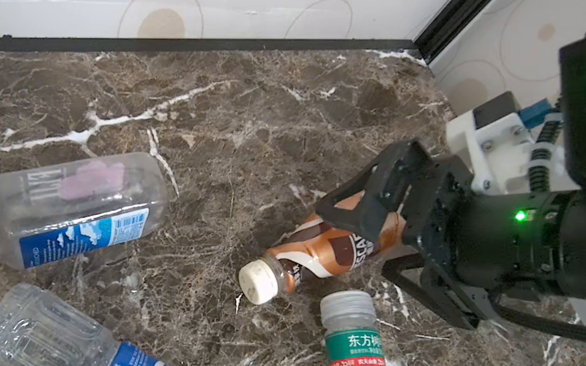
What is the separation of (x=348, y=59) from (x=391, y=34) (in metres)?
0.136

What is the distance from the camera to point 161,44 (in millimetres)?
453

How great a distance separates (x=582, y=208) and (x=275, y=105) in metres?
0.297

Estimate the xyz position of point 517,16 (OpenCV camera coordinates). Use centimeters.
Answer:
(27.1, -19.0, 66.7)

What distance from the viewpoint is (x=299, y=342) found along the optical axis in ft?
1.143

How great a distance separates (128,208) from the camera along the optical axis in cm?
27.1

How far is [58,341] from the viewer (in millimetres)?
197

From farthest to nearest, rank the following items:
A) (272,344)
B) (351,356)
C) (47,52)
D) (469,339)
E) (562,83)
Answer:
1. (469,339)
2. (47,52)
3. (272,344)
4. (351,356)
5. (562,83)

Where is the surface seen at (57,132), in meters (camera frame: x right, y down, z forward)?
(-0.203, -0.044, 0.331)

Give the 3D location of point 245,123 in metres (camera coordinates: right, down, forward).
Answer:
(-0.053, -0.057, 0.448)

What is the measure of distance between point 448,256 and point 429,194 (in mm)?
40

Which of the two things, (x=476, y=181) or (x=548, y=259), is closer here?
(x=548, y=259)

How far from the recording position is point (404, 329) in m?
0.412

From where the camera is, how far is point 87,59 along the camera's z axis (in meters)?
0.387

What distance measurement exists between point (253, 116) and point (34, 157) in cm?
22.8

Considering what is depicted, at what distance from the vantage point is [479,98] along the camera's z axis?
70.7 centimetres

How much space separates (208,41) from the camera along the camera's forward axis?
49.8 centimetres

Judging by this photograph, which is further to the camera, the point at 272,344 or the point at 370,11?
the point at 370,11

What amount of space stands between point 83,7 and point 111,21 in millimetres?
32

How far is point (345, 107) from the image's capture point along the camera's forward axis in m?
0.540

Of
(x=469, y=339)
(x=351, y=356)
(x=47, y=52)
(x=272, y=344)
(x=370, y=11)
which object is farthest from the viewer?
(x=370, y=11)

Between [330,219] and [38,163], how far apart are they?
241 mm

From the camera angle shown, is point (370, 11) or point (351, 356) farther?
point (370, 11)
